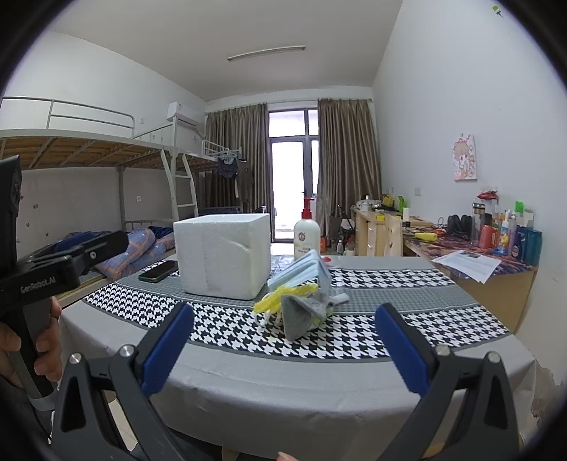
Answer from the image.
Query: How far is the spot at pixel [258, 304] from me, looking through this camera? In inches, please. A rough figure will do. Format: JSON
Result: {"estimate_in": 12}
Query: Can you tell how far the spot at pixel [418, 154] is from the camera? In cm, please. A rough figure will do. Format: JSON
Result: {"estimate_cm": 180}
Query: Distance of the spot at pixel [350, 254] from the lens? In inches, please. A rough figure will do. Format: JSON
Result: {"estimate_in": 109}
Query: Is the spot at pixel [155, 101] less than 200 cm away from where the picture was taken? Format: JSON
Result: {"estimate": false}
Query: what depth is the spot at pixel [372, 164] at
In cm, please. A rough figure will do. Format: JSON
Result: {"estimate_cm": 343}
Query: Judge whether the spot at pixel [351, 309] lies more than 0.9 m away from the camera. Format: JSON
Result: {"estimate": false}
